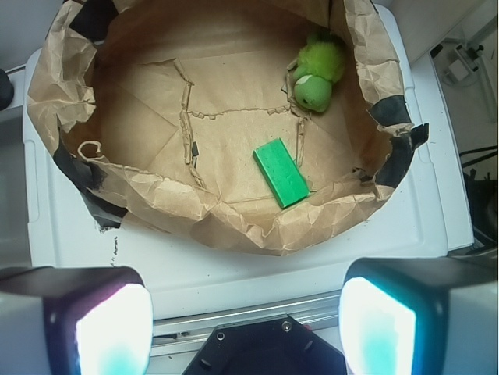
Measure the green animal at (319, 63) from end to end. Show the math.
Physical span ≈ 6.5 cm
Endpoints: (305, 108), (329, 36)
Span in pixels = √((329 − 305)² + (108 − 36)²) = 76 px
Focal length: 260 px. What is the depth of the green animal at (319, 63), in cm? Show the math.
Distance = focal length × physical span ÷ span in pixels = 260 × 6.5 ÷ 76 = 22.2 cm
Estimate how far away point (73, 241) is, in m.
0.237
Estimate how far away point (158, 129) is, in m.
0.250
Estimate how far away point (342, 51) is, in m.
0.222
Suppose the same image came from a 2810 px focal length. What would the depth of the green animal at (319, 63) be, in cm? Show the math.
Distance = focal length × physical span ÷ span in pixels = 2810 × 6.5 ÷ 76 = 240.3 cm
